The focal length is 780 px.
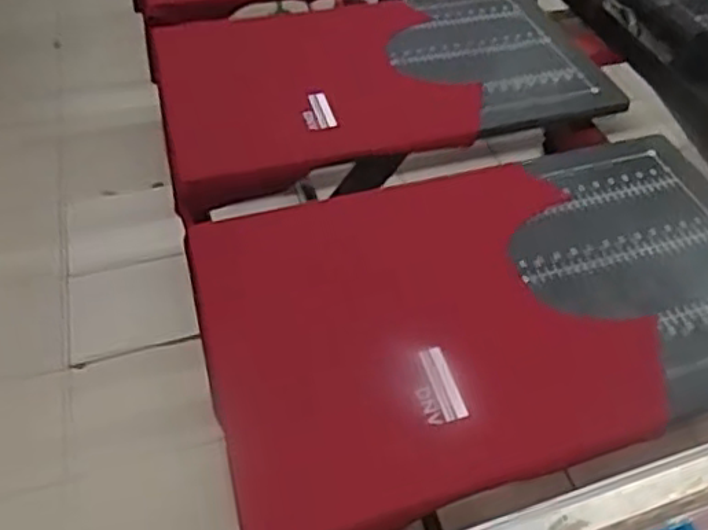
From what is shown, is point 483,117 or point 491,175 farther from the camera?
point 483,117

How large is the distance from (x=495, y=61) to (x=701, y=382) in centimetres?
58.5

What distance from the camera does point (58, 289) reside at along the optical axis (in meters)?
2.00

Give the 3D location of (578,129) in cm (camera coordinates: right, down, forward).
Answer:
(31.1, -18.9, 104.7)

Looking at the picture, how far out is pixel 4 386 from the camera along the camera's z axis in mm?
1843

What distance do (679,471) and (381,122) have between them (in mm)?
591

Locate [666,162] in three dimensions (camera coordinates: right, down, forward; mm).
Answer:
(382, -126, 907)

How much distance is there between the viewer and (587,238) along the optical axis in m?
0.82

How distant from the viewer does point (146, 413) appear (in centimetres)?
176.7

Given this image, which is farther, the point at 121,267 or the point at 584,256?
the point at 121,267

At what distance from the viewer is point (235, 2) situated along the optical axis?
50.09 inches

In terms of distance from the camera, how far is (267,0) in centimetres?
128.3

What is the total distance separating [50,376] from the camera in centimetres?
182.4

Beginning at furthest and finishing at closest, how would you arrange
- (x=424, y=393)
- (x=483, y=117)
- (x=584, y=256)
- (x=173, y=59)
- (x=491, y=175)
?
(x=173, y=59)
(x=483, y=117)
(x=491, y=175)
(x=584, y=256)
(x=424, y=393)

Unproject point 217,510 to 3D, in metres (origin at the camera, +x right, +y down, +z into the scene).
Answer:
(-0.259, 0.489, 1.666)

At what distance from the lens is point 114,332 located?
188.3 centimetres

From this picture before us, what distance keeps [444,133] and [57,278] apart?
130.1cm

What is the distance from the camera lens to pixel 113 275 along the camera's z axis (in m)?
1.97

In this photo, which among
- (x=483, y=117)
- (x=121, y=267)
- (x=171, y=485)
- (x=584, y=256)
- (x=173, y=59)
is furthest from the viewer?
(x=121, y=267)

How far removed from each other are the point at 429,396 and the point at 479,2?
762 millimetres

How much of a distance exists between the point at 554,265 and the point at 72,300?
143.8 cm

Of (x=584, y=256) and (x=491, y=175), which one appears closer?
(x=584, y=256)

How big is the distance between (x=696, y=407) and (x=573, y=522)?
0.18m
